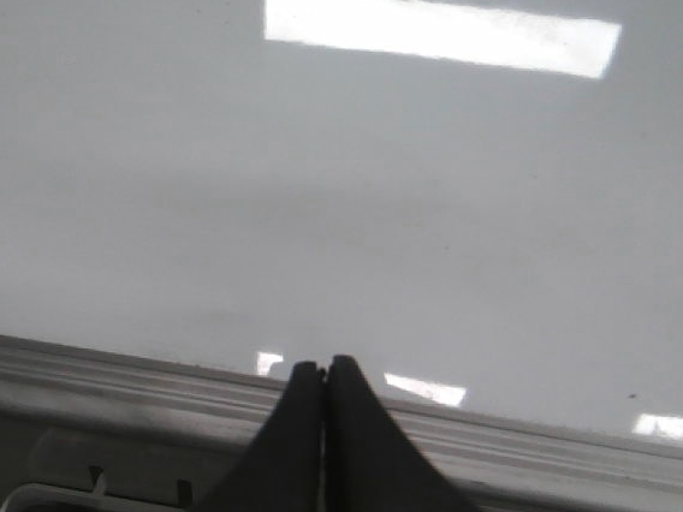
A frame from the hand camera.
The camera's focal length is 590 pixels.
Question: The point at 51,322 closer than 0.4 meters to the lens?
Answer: yes

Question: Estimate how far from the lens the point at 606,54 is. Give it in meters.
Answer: 0.182

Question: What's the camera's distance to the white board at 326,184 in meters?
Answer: 0.184

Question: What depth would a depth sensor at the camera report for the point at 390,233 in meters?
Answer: 0.185

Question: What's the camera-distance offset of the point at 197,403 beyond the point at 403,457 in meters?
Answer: 0.079

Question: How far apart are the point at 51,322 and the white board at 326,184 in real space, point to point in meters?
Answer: 0.094

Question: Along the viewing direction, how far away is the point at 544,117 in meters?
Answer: 0.184

